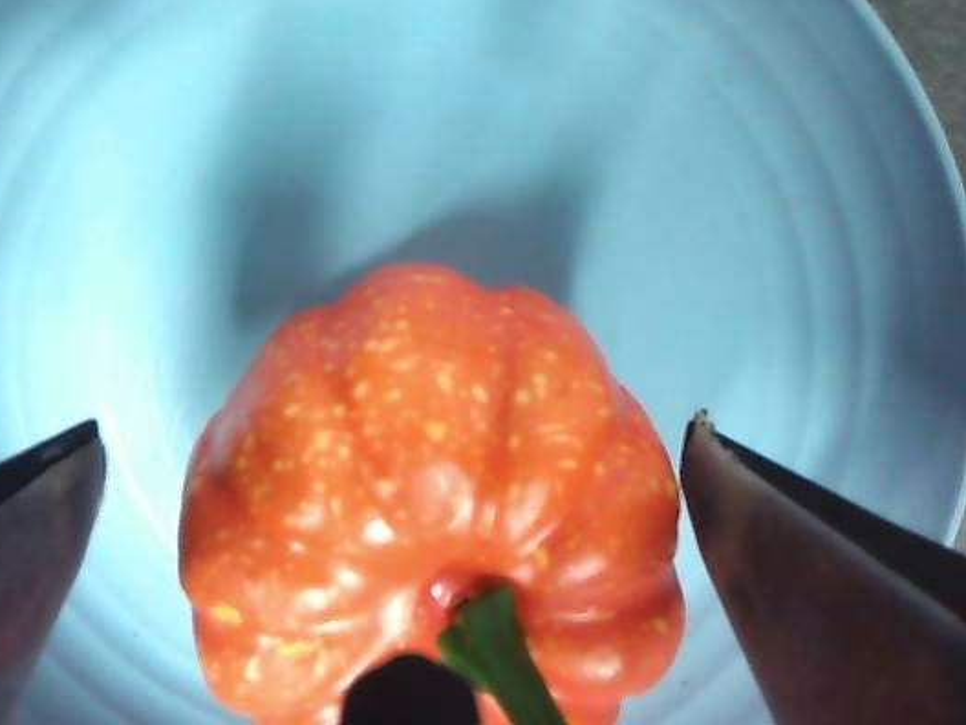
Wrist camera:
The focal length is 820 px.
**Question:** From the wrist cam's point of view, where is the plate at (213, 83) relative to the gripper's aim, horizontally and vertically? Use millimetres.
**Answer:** Left: 34 millimeters, up: 52 millimeters.

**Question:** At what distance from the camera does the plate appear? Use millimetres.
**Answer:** Roughly 153 millimeters.

